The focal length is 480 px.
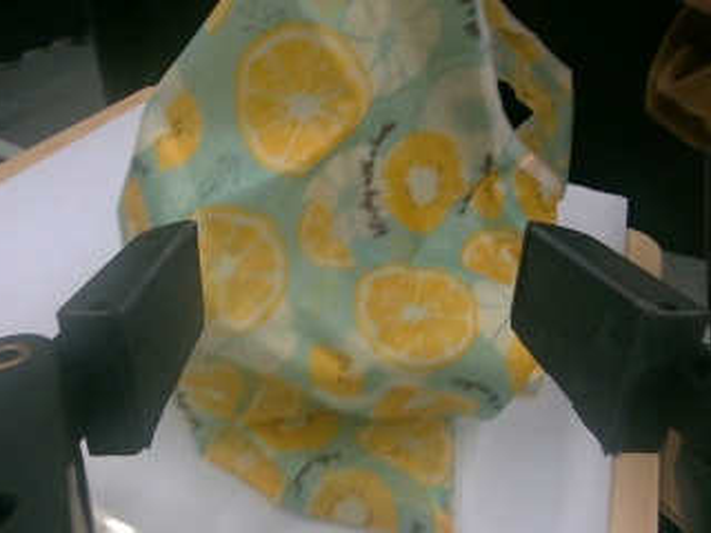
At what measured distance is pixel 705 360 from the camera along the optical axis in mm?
68

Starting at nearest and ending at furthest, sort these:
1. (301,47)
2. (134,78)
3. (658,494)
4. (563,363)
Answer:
(563,363)
(301,47)
(658,494)
(134,78)

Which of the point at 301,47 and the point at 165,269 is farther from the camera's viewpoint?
the point at 301,47

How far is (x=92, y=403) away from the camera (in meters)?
0.08

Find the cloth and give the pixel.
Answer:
[347,209]

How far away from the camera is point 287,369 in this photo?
7.17 inches

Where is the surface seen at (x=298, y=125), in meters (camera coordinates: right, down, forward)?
(-0.021, -0.052, 0.176)

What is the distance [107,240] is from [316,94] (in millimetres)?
267

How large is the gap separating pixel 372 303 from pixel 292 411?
67mm

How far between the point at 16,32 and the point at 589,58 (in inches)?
90.28

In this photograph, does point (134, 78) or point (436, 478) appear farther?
point (134, 78)

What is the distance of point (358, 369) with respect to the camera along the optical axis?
184 millimetres

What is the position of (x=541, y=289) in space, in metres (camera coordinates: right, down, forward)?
(0.033, 0.004, 0.089)

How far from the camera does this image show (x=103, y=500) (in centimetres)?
23.3

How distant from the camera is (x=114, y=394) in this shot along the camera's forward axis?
7.5 cm

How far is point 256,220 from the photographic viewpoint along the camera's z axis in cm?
17.5

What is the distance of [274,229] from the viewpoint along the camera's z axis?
177 millimetres
